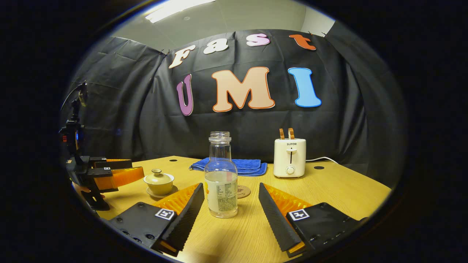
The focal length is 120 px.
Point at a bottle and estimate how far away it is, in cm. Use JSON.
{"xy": [221, 179], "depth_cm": 16.7}
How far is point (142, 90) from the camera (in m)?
0.87
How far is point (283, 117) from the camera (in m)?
0.59
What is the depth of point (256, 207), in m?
0.22
